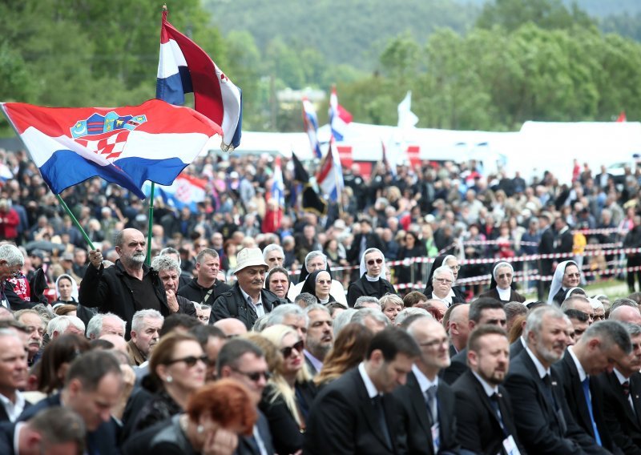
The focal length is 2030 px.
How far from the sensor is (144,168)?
20816 mm

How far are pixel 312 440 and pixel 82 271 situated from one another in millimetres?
21087

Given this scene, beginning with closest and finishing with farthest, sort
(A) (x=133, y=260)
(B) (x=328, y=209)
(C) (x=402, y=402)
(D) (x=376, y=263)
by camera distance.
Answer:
(C) (x=402, y=402) → (A) (x=133, y=260) → (D) (x=376, y=263) → (B) (x=328, y=209)

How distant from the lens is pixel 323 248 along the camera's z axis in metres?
37.5

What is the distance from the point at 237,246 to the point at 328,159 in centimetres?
840

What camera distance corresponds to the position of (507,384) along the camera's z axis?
14290 mm

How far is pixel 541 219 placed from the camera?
43.4 metres

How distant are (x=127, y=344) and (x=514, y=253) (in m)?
27.6

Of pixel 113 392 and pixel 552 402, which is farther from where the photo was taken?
pixel 552 402

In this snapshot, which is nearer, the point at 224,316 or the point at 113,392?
the point at 113,392

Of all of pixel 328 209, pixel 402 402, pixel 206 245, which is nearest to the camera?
pixel 402 402

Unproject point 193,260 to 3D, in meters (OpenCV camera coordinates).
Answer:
(-2.17, 0.57, 34.68)

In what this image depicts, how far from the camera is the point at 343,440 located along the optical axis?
12.1 m

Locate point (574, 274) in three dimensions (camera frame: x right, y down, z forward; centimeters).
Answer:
(305, 56, 2430)

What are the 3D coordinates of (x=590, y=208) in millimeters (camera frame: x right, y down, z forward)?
(6983, -486, 52316)

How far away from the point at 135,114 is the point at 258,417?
10.3 meters

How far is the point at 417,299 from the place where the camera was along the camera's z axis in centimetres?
2104

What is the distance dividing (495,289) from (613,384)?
908cm

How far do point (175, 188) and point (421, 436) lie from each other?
34.6 m

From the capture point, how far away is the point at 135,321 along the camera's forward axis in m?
16.3

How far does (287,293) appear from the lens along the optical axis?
73.7 ft

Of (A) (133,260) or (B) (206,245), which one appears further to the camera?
(B) (206,245)

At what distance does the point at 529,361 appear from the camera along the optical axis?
14553 mm
